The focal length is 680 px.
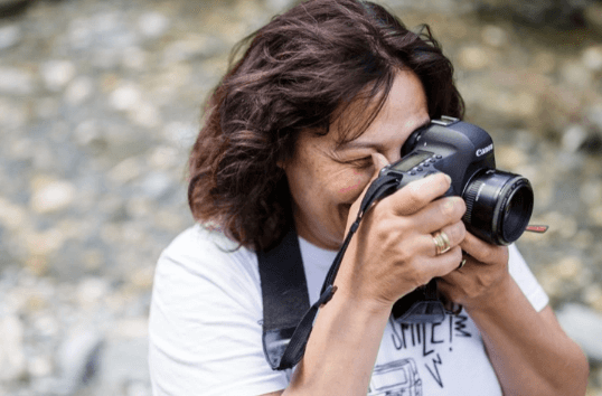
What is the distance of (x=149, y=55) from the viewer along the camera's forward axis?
3.68 meters

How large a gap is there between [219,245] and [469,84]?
234 cm

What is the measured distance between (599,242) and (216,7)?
2.62m

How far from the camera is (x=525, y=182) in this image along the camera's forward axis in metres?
1.09

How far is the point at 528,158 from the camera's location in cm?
283

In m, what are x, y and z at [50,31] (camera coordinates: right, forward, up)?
(-1.44, 3.97, 0.95)

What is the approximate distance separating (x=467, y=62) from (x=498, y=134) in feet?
1.96

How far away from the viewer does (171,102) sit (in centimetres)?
335

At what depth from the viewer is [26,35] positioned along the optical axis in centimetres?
395

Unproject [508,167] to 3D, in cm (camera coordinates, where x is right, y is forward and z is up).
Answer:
(86, 280, 13)

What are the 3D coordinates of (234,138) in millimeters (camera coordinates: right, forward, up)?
(-117, 1198, 105)

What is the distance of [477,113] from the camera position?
309 cm

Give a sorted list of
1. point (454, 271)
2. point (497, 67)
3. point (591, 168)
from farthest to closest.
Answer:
point (497, 67) → point (591, 168) → point (454, 271)

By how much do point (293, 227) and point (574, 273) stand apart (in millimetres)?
1501

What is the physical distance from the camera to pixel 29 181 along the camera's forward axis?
9.67ft

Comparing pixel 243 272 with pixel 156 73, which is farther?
pixel 156 73

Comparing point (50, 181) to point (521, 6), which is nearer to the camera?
point (50, 181)

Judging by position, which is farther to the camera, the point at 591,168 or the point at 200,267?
the point at 591,168

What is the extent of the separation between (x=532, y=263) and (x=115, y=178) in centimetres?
173

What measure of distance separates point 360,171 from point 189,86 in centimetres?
247

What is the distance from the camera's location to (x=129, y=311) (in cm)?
233

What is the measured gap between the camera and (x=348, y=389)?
3.24 ft

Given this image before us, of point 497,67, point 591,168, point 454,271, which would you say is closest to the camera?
point 454,271
